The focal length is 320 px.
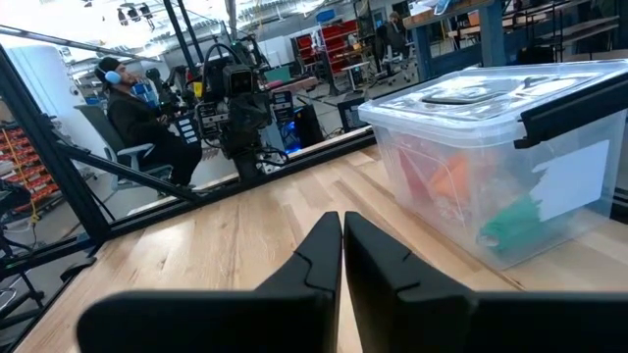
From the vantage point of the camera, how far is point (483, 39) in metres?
1.42

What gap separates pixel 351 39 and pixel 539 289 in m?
4.54

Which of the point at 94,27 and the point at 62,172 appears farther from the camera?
the point at 94,27

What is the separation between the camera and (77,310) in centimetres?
44.0

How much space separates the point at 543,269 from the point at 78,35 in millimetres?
5076

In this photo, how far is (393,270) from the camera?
0.215ft

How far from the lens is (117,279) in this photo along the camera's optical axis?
485 mm

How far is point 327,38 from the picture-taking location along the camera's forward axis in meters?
4.30

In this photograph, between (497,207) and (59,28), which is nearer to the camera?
(497,207)

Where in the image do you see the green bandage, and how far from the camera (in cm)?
[510, 225], 30.7 cm

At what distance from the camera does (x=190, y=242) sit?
0.53 meters

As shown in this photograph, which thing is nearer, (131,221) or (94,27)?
(131,221)

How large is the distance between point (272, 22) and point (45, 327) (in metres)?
4.34

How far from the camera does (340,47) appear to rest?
14.293 feet

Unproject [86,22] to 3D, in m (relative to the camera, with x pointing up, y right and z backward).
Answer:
(1.891, -2.778, -3.868)

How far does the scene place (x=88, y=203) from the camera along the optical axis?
687 mm

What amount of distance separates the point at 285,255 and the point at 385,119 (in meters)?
0.21

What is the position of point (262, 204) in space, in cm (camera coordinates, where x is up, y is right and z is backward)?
(-5.3, -9.3, -58.7)
